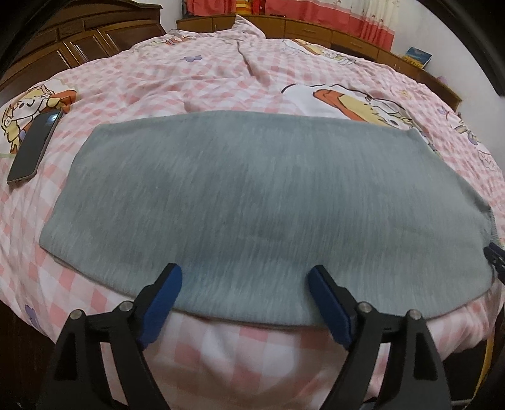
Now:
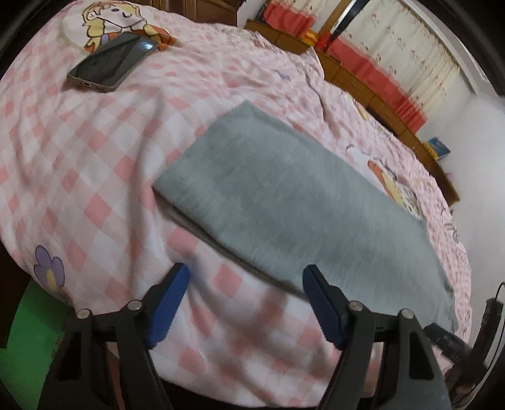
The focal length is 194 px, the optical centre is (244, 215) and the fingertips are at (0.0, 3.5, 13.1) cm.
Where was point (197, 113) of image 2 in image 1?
[60, 169]
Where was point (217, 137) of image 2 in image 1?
[70, 183]
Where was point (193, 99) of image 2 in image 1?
[61, 157]
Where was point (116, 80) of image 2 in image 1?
[35, 165]
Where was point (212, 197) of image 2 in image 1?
[69, 239]
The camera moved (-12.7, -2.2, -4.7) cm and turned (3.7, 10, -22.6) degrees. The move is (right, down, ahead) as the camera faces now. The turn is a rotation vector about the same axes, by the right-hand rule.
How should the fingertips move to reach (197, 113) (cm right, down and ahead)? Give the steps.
Match in image 1: (60, 169)
Lens distortion: too large to triangulate
Depth by eye: about 13.9 cm
Right of the camera: about -3.9 cm
Down from the camera: about -8.4 cm
From the fingertips = (right, down, depth) - fingertips = (-3.9, -8.4, 13.9) - (0.0, 3.5, 13.1) = (-3.9, -11.9, 0.8) cm
If I closed now, would that point be between the fingertips? no
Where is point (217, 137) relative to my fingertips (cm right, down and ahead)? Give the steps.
Match in image 1: (70, 183)
Lens distortion: too large to triangulate
Depth by eye: about 14.0 cm
Right of the camera: about -2.1 cm
Down from the camera: about -6.1 cm
From the fingertips = (right, down, depth) - fingertips = (-2.1, -6.1, 14.0) - (0.0, 3.5, 13.1) = (-2.1, -9.6, 0.9) cm
If I closed now, would that point be between the fingertips? no
